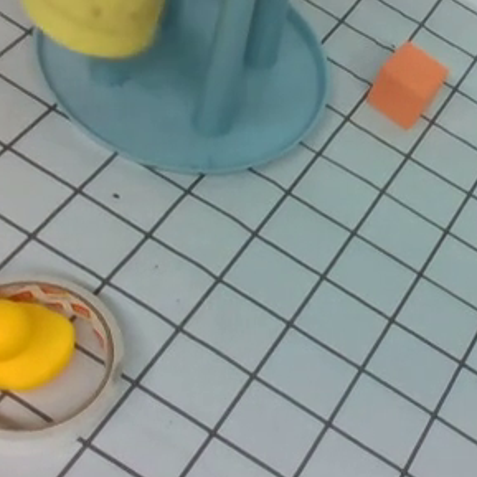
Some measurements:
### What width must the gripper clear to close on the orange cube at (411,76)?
3.8 centimeters

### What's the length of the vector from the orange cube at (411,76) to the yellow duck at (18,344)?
30.7 centimeters

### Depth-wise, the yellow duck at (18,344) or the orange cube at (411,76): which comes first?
the yellow duck

